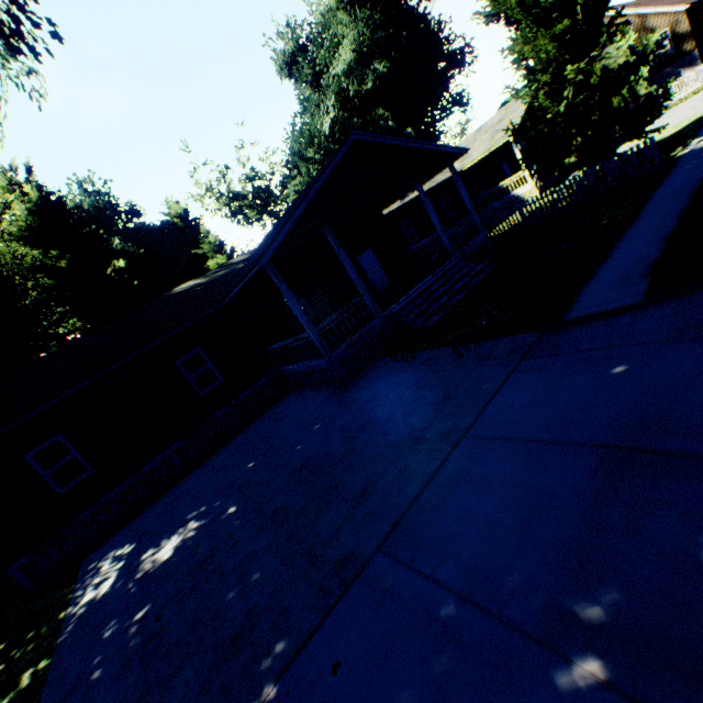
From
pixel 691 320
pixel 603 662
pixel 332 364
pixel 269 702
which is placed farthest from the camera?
pixel 332 364

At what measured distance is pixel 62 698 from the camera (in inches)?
213

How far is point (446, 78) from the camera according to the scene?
154 ft

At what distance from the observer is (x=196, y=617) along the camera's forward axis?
17.4ft

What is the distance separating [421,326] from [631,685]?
999cm

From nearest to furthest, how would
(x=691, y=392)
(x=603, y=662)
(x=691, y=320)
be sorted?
(x=603, y=662) < (x=691, y=392) < (x=691, y=320)

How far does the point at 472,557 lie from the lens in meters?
3.60

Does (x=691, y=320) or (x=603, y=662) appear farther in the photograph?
(x=691, y=320)

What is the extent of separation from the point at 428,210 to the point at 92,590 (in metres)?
15.8

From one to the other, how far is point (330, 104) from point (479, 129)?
1512 centimetres

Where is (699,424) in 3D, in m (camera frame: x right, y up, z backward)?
(3.46, -0.73, -3.50)

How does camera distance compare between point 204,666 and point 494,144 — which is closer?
point 204,666

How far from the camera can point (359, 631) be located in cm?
362

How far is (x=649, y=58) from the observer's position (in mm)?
13219

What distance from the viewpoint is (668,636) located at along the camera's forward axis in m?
2.32

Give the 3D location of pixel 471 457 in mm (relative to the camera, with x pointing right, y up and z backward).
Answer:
(1700, -1498, -4969)

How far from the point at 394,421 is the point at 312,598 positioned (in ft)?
11.8

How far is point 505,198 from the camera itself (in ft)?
85.0

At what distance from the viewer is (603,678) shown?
2.32 m

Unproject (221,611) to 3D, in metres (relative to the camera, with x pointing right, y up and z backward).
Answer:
(-1.89, -3.78, -5.11)

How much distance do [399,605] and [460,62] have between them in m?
58.3

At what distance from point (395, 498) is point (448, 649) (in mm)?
2209

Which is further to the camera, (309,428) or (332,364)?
(332,364)
